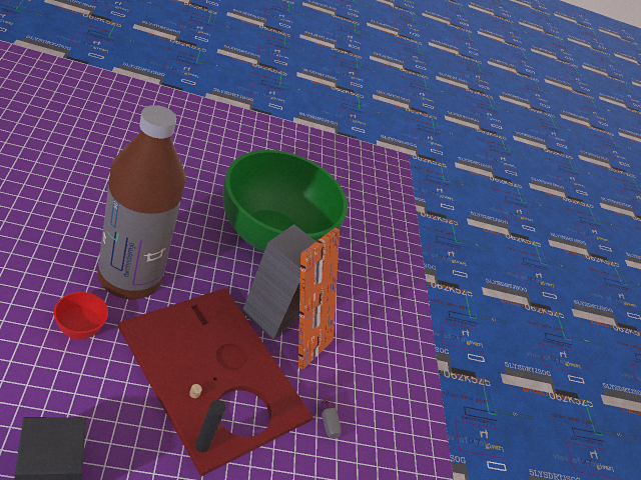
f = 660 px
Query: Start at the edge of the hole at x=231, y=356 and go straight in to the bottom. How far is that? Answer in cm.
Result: 0.4
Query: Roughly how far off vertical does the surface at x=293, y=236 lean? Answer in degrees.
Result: 90
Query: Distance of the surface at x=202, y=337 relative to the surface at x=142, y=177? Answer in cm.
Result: 18.5
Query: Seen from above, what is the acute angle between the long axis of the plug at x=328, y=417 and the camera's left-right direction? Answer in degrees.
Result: 77
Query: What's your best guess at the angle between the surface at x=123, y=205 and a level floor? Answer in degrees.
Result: 90
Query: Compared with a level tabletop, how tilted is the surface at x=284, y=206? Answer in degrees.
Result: 38
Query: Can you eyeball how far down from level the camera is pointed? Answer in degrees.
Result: 42
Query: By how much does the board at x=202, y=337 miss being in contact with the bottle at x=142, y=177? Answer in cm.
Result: 2.4
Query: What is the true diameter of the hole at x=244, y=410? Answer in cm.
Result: 5.5
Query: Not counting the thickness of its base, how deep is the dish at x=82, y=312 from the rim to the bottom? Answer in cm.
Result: 1.6
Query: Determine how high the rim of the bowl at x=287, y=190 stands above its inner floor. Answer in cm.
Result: 6.7
